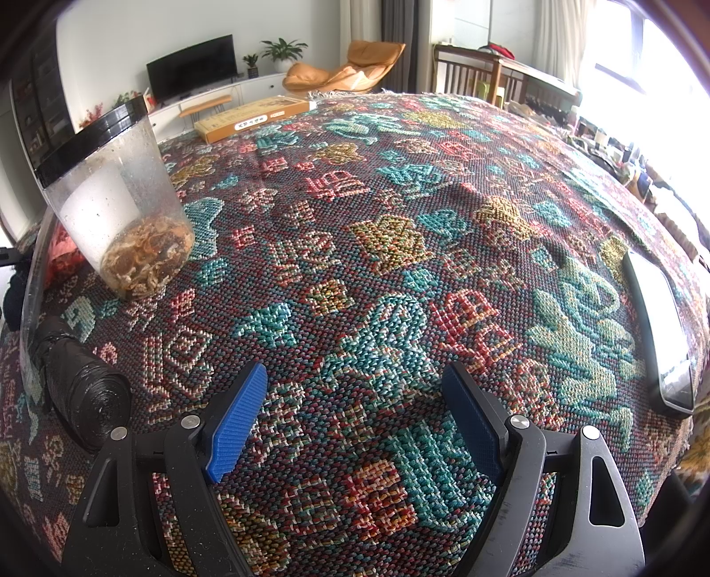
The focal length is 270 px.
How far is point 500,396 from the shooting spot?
0.106 m

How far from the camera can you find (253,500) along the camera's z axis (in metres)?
0.081

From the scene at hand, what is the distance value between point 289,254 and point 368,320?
0.218 feet

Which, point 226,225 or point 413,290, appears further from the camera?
point 226,225

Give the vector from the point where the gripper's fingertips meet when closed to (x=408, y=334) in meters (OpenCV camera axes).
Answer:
(0.026, -0.017, 0.000)

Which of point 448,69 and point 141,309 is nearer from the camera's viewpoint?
point 141,309

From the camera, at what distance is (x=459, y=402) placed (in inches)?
3.57

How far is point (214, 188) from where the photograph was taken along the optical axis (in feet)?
0.739

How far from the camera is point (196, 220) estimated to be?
0.194 m

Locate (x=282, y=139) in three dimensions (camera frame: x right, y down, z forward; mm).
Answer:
(-87, -192, 296)

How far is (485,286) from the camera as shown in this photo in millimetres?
146

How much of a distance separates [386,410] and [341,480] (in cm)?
3.5

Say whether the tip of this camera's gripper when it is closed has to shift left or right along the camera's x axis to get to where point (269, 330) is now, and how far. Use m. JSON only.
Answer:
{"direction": "left", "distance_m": 0.042}

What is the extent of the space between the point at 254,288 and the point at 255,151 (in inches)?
8.39

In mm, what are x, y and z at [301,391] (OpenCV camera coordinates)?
(-22, 42, 113)

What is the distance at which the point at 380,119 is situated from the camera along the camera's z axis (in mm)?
337

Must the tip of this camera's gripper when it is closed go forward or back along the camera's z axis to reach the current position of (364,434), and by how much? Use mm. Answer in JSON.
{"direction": "back", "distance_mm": 29}

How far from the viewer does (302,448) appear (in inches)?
3.82

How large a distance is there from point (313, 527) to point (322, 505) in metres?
0.011

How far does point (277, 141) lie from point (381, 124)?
0.470 ft

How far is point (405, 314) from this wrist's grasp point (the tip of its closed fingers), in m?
0.037

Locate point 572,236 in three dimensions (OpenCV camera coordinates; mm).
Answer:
(193, -50, 181)

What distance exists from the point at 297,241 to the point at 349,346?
81 mm

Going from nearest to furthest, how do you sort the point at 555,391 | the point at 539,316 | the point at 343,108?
the point at 555,391, the point at 539,316, the point at 343,108

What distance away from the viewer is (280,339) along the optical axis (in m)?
0.129

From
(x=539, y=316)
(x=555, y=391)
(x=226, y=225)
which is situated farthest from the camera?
(x=226, y=225)
